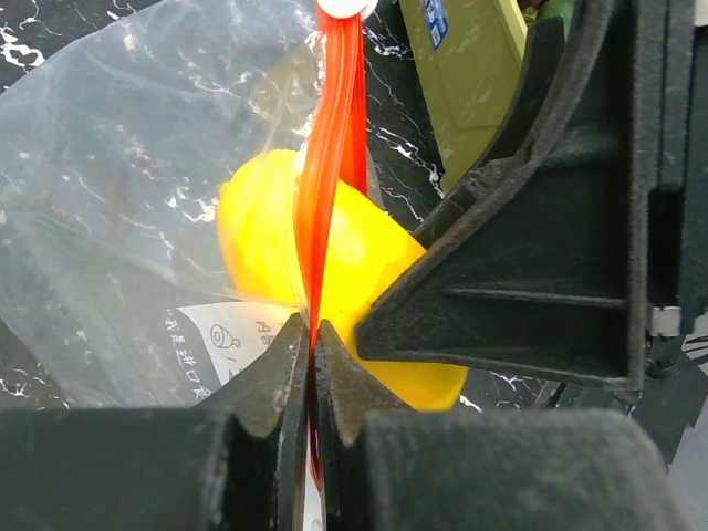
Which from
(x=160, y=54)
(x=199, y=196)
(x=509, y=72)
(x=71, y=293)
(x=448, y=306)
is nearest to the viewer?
(x=448, y=306)

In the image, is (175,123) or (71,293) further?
(175,123)

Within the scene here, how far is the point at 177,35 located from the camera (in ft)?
1.404

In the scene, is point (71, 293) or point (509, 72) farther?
point (509, 72)

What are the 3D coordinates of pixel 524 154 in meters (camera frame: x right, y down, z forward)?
(0.044, -0.029, 0.127)

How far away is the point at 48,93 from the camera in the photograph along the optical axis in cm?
36.1

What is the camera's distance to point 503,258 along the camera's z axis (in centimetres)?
13.9

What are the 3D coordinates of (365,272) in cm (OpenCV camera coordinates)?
(0.4, 0.2, 15.8)

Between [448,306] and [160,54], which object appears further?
[160,54]

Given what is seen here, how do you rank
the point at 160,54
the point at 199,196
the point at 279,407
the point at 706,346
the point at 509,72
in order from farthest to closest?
1. the point at 706,346
2. the point at 160,54
3. the point at 199,196
4. the point at 509,72
5. the point at 279,407

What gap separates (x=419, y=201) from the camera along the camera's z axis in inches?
18.34

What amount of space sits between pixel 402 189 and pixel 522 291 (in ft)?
1.106

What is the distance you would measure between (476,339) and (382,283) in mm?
34

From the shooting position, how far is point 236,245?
0.169m

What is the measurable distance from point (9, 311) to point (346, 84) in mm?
301

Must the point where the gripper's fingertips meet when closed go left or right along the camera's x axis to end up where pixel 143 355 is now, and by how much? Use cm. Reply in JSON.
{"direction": "left", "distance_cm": 14.1}

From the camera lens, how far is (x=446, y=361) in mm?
150

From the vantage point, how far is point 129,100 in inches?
15.25

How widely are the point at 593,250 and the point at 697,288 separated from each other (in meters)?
0.028

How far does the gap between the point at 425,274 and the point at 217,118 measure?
332 mm

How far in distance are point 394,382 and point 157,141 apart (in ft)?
1.043

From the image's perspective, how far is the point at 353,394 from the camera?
0.086 m

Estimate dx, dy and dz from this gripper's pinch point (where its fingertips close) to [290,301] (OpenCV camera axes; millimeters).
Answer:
(-8, -8, 12)

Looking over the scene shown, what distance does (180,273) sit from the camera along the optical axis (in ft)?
1.162

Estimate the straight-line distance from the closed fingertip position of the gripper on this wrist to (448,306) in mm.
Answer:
42

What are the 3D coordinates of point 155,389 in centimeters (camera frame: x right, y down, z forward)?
(-14.5, 9.1, 33.9)

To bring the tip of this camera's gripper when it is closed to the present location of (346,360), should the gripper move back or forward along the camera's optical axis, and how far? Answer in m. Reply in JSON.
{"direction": "back", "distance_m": 0.042}
